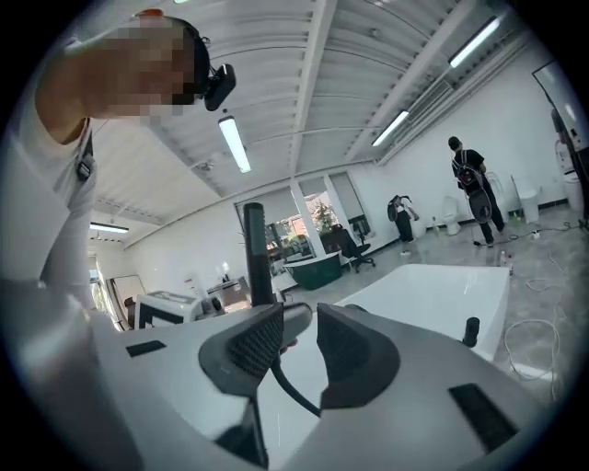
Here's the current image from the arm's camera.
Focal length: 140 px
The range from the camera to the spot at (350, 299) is 2.8 feet.
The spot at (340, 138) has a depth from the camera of 8.9 feet.
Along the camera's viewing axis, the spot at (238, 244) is 10.8 feet out.
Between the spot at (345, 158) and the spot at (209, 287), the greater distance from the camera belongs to the spot at (345, 158).
